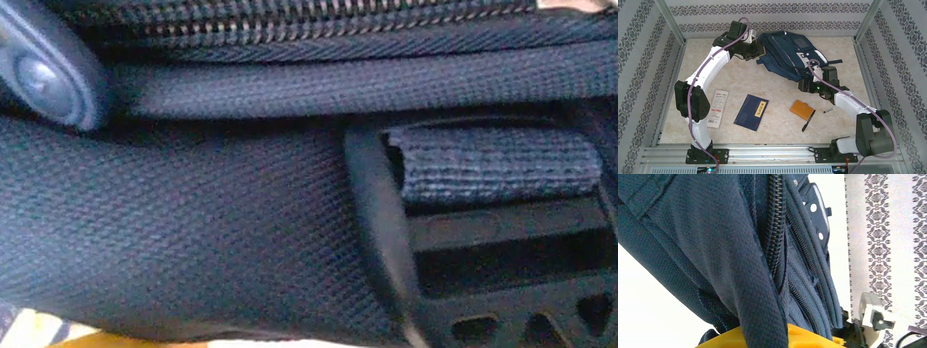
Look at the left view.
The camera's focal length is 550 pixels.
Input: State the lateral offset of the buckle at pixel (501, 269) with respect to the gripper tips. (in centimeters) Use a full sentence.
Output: In the left-right direction, the buckle at pixel (501, 269) is displaced from the claw by 1.7 cm to the right.
